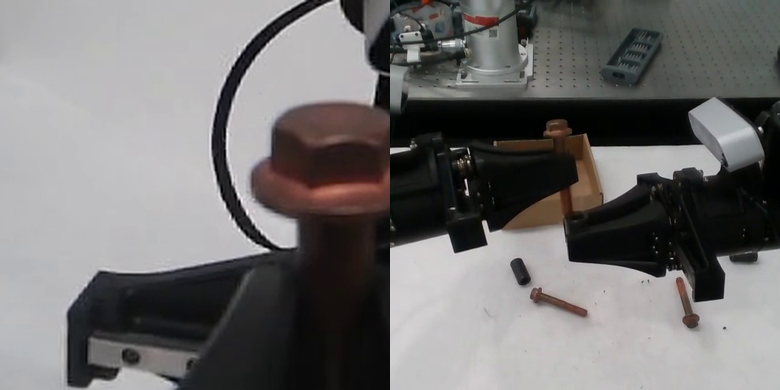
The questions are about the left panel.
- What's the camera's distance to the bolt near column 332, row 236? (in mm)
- Roughly 98 mm.
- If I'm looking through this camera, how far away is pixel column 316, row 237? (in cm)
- Its depth is about 9.9 cm.
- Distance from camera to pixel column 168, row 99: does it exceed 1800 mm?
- No
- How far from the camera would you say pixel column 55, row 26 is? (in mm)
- Its depth is about 859 mm.
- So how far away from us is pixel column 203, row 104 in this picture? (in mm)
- Around 827 mm.
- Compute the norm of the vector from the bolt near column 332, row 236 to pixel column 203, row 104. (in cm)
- Roughly 73.4 cm in a straight line.
